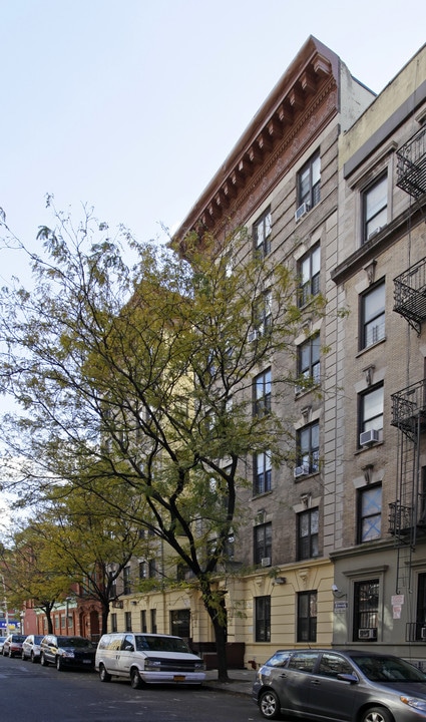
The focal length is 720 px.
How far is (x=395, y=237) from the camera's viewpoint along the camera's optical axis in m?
20.8

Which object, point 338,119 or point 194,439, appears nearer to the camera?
point 194,439

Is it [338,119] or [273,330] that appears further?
[338,119]

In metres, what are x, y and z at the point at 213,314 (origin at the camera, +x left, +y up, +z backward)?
(0.00, 1.21, -18.72)

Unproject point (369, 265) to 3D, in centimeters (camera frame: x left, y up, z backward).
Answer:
(-470, 288, -2177)

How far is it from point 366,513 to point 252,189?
49.5ft

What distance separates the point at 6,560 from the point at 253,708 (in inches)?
1394

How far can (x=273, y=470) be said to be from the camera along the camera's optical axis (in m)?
26.6

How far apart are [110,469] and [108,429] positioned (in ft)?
8.89

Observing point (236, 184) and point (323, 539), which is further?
point (236, 184)

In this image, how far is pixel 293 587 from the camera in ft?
79.5

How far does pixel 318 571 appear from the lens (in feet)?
74.6

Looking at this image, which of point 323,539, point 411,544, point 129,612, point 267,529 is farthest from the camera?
point 129,612

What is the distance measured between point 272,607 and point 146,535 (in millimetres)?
11044

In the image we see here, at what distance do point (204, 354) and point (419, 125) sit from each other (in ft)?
29.4

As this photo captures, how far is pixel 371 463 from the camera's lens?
20.4 metres

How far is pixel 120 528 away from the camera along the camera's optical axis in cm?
2933

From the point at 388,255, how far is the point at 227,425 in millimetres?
7151

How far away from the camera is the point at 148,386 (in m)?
18.2

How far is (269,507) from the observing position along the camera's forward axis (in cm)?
2653

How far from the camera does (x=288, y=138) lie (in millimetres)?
27469

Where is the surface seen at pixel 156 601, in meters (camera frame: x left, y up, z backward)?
(2.98, -12.74, -38.41)

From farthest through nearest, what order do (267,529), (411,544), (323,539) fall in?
(267,529) > (323,539) > (411,544)
